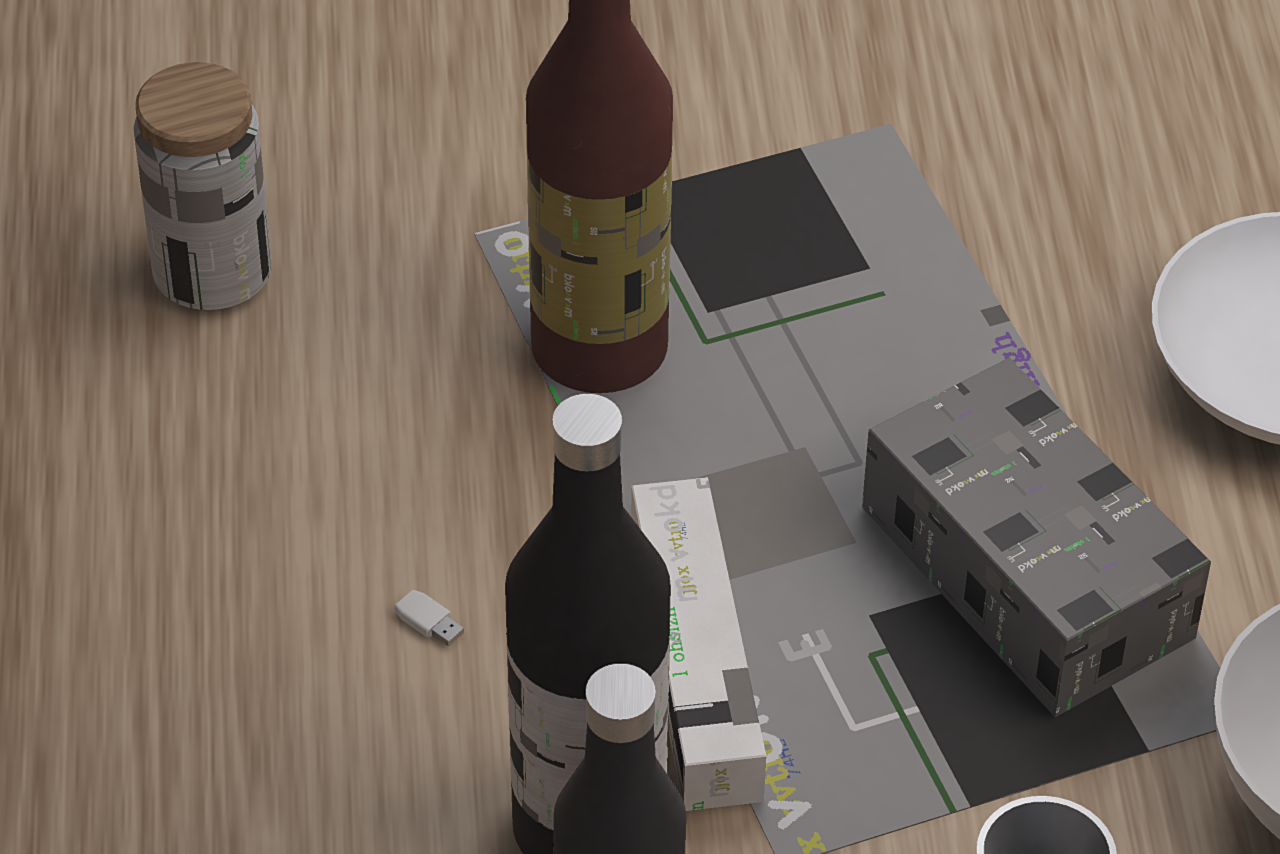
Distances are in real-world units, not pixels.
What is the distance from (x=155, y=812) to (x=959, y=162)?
628 mm

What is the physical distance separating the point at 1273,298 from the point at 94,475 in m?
0.658

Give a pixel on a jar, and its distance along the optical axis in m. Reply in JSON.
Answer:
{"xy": [202, 186], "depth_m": 1.963}

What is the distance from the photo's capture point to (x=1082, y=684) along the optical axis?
1852 millimetres

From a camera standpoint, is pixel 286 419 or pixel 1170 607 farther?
pixel 286 419

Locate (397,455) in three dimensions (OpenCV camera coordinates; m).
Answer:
(-0.131, 0.015, 1.973)

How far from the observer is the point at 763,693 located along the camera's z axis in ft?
6.129

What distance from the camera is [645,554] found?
165.5cm

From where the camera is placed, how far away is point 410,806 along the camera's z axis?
5.977 feet

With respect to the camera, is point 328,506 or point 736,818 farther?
point 328,506

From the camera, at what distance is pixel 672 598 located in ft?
6.095

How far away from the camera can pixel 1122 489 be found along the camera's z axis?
187.5 centimetres

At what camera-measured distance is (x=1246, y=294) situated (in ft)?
6.702

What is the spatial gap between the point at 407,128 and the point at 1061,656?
55.0cm

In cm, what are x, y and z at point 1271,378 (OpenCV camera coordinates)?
(34.6, -2.7, 201.0)

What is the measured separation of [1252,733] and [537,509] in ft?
1.296

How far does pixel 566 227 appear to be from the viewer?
6.269 feet

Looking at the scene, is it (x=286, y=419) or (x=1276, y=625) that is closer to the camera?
(x=1276, y=625)

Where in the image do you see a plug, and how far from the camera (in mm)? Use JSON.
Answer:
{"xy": [428, 617], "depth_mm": 1891}
